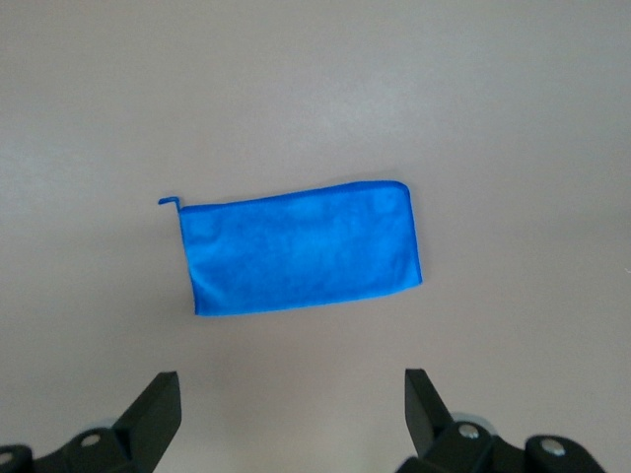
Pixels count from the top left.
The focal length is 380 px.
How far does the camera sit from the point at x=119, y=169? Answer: 18.6 inches.
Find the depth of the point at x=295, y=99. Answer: 18.0 inches.
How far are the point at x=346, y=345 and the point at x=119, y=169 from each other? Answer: 14.6 inches.
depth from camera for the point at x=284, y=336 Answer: 20.4 inches.
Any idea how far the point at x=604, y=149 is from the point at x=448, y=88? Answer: 8.4 inches.
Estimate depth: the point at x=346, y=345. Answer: 20.5 inches.
